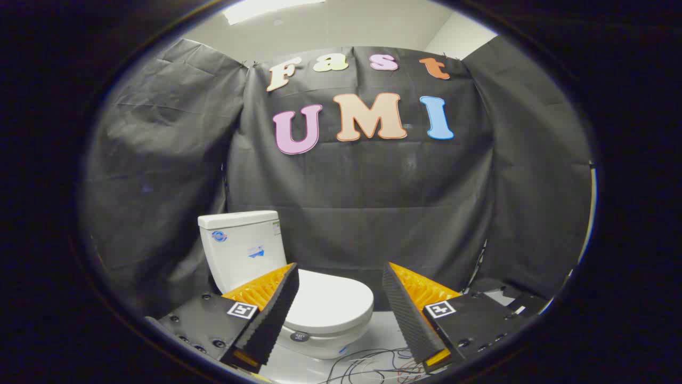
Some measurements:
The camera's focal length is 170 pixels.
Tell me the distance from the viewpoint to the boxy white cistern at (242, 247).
The camera is 53.9 centimetres from the boxy white cistern at (242, 247).
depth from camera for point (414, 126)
I'd estimate 78.0 centimetres.
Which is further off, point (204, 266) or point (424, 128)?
That would be point (424, 128).
